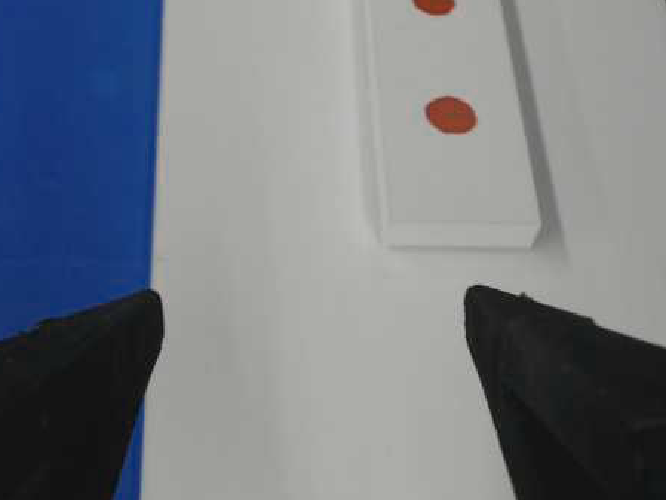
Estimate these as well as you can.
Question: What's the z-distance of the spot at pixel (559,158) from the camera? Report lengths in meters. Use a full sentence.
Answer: The spot at pixel (559,158) sits 0.390 m from the camera.

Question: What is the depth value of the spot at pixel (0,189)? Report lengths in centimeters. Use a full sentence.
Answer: In this image, the depth of the spot at pixel (0,189) is roughly 36.5 cm.

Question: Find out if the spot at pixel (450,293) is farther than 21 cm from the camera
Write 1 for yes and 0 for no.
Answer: 1

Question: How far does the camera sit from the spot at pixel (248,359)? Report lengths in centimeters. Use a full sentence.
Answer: Looking through the camera, the spot at pixel (248,359) is about 32.9 cm away.

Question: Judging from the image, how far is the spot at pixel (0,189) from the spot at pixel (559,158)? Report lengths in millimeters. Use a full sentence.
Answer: The real-world distance between the spot at pixel (0,189) and the spot at pixel (559,158) is approximately 219 mm.

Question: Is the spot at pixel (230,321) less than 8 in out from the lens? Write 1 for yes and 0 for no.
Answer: 0

